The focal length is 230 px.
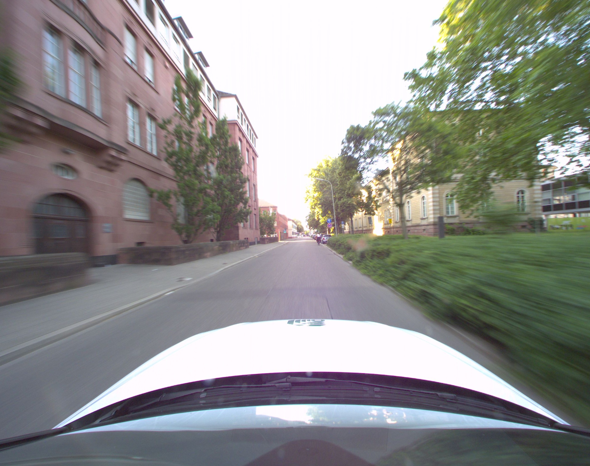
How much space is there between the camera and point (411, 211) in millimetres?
39643

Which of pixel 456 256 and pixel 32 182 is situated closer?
pixel 456 256

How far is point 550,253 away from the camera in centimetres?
344

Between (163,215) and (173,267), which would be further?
(163,215)

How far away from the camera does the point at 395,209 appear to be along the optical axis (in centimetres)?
4600

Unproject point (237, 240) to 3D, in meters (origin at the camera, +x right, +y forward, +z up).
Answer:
(-5.63, 23.17, -0.79)

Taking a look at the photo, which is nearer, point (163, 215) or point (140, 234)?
point (140, 234)

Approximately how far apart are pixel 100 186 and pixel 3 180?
356 cm

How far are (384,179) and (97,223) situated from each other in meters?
16.0

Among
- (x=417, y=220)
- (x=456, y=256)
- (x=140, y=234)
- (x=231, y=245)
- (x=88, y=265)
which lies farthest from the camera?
(x=417, y=220)

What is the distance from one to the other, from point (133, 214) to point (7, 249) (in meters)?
6.08

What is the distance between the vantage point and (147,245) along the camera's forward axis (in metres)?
14.4

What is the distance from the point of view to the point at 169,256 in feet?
39.3

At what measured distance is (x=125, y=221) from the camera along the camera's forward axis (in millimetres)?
12771

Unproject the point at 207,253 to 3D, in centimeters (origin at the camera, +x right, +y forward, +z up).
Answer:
(-596, 1607, -139)

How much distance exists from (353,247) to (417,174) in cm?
568

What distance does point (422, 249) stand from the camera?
6104 mm

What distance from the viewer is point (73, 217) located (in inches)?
412

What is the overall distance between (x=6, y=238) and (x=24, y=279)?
12.1ft

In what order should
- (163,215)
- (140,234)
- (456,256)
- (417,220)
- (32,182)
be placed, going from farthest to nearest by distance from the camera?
1. (417,220)
2. (163,215)
3. (140,234)
4. (32,182)
5. (456,256)

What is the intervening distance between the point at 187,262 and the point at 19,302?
7614 mm

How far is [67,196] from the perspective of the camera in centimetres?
1014

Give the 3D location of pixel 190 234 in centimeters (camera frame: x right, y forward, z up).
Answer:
(-723, 1620, -7)
